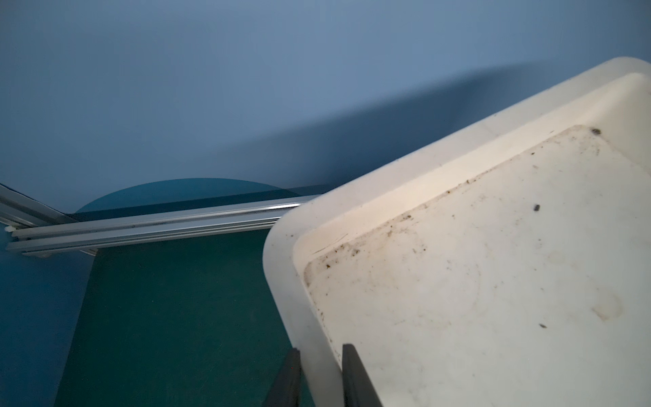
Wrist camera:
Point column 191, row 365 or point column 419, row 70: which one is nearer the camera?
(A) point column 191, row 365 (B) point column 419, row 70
(B) point column 419, row 70
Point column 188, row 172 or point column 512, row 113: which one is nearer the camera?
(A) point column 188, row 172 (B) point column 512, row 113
(B) point column 512, row 113
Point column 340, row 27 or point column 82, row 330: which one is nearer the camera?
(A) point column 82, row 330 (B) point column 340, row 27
(B) point column 340, row 27
